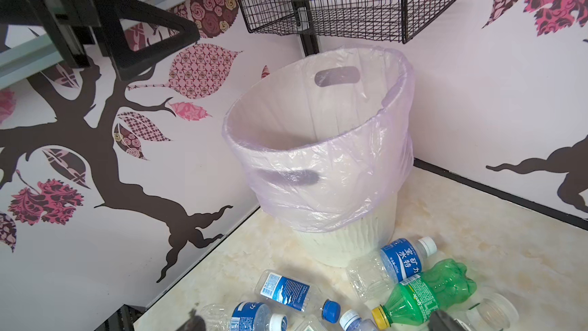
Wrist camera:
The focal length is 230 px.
Query: For someone facing the lens head-on, which arm, right or left, could reach the green bottle near column 429, row 291 without crossing their body?
Result: Left
Query: To get the green bottle near column 429, row 291 farther from the gripper, should someone slide it left or right in the camera image?
Result: Right
